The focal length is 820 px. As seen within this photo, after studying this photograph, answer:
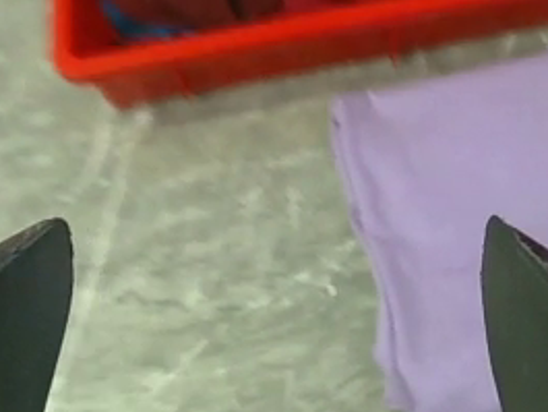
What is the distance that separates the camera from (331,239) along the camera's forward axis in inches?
20.61

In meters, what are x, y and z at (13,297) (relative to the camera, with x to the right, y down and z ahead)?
(-0.039, 0.013, 0.123)

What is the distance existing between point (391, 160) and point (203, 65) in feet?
0.46

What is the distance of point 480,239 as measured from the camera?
484mm

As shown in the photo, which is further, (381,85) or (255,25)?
(381,85)

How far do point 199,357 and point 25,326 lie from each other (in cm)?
38.5

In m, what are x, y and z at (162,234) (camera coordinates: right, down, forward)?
(-0.073, 0.018, 0.542)

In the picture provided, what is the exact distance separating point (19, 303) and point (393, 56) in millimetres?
465

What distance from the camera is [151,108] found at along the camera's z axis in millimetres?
582

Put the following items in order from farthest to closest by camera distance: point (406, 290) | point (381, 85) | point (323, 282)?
1. point (381, 85)
2. point (323, 282)
3. point (406, 290)

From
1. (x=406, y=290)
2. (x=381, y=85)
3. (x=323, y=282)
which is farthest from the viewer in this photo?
(x=381, y=85)

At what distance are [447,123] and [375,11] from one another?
0.286ft

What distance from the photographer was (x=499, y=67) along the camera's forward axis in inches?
20.94

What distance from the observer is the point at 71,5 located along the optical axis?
53.3 cm

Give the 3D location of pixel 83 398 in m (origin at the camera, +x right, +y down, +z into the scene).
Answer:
(-0.115, 0.116, 0.508)

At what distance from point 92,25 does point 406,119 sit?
0.722 ft

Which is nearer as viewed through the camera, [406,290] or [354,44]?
[406,290]

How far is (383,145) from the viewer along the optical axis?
520 mm

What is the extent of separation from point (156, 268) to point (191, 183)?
6.2 cm

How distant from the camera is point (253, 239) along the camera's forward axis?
1.745 feet

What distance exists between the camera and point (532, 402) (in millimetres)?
116

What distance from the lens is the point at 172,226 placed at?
1.783ft

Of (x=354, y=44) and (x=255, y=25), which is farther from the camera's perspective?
(x=354, y=44)
